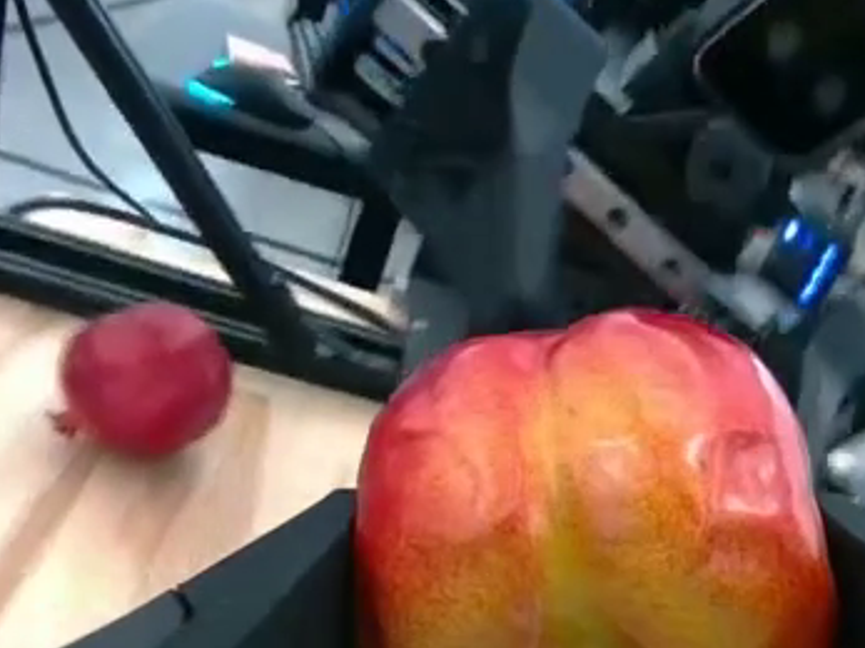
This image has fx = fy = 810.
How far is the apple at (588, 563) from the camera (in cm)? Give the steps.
Real span ≈ 5.3 cm
Edges: (361, 609), (818, 518)
Span in pixels = √((818 − 361)² + (609 − 518)²) = 466 px
Depth = focal length × real span / span in pixels = 810 × 5.3 / 466 = 9.2 cm
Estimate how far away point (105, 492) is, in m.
0.399
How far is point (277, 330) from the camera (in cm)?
53.8
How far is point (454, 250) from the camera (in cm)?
14.8
